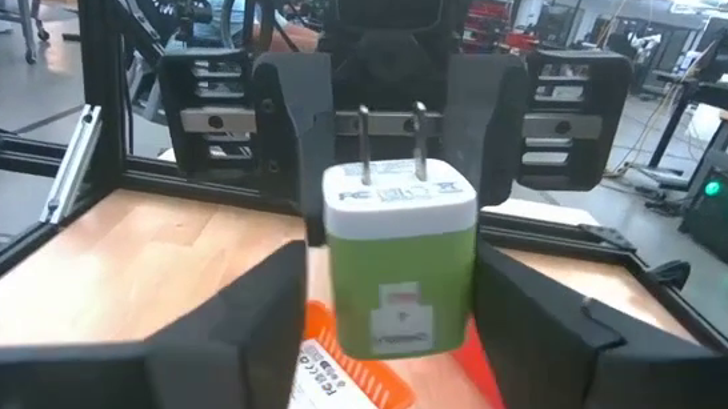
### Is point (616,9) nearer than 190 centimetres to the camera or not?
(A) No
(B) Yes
(A)

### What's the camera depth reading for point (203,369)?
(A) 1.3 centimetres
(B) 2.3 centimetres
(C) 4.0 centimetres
(C)

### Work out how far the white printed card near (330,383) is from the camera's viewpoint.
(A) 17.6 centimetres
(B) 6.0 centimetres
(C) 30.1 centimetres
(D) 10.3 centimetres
(C)

